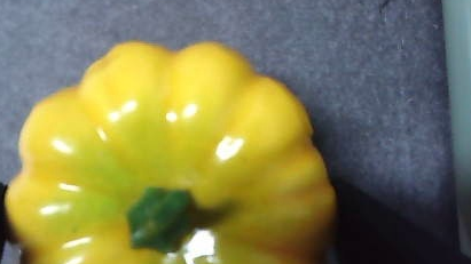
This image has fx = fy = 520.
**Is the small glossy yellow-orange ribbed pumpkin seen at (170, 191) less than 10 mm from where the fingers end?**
nope

